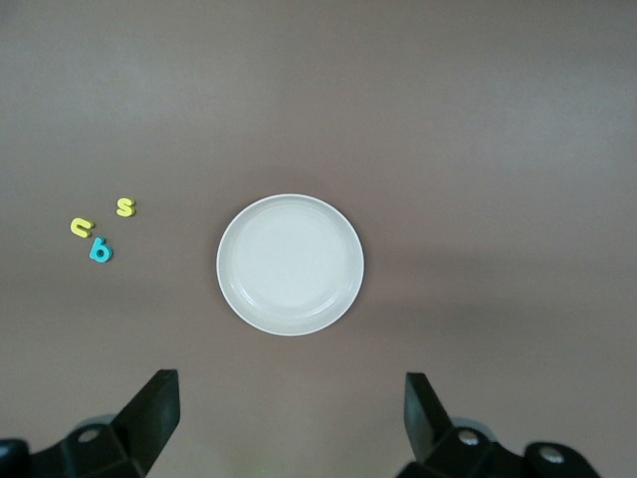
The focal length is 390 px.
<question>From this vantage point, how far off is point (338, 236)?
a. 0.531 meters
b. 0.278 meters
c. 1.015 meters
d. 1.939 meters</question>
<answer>a</answer>
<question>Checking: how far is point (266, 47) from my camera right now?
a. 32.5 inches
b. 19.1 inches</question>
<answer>b</answer>
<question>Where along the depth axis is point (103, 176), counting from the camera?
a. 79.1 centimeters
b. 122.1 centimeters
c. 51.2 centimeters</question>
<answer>c</answer>
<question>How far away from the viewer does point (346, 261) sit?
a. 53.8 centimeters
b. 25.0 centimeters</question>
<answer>a</answer>
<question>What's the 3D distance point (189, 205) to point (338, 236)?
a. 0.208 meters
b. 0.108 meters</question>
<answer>a</answer>
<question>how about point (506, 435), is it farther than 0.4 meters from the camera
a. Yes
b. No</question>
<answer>a</answer>
